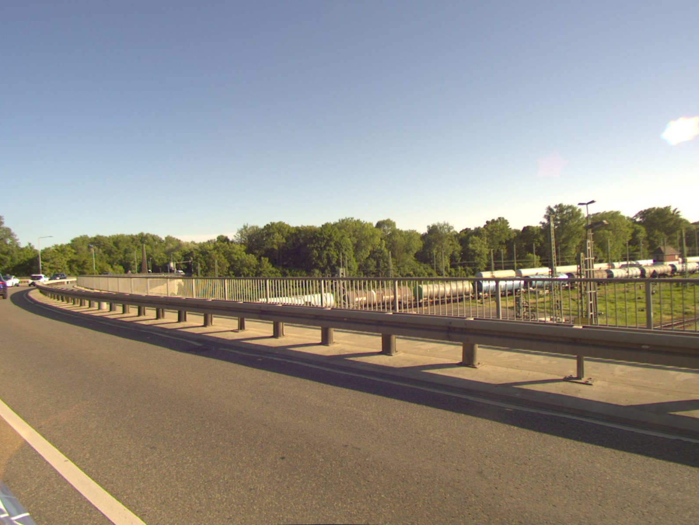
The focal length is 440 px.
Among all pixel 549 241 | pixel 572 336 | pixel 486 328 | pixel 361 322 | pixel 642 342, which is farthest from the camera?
pixel 549 241

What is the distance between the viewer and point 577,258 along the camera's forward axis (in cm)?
3812

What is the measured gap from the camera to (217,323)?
10598 millimetres

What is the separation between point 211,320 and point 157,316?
273 cm

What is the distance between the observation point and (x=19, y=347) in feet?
27.7

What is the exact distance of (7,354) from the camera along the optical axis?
25.2ft

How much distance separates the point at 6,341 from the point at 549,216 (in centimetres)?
6018

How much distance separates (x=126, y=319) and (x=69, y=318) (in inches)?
123

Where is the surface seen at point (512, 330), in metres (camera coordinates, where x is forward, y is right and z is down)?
(5.39, 1.97, 0.80)

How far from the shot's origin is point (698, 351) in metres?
4.30

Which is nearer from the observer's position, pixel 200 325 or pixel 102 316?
pixel 200 325

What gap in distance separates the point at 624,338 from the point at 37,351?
9.50 m

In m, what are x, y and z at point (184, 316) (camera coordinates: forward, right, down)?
(11.18, -4.31, 1.38)

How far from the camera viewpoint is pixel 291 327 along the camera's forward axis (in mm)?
9543

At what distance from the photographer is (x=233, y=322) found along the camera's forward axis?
10764 mm

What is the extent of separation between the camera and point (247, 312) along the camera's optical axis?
866 cm

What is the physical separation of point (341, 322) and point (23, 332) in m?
8.98

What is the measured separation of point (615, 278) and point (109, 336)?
10.4 meters

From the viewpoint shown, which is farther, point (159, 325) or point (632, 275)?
point (159, 325)

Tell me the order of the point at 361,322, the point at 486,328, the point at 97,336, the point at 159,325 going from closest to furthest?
the point at 486,328
the point at 361,322
the point at 97,336
the point at 159,325

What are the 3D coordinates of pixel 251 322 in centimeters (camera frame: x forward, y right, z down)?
(1051, -239, 142)

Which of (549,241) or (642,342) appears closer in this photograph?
(642,342)

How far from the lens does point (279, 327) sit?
9.65 metres
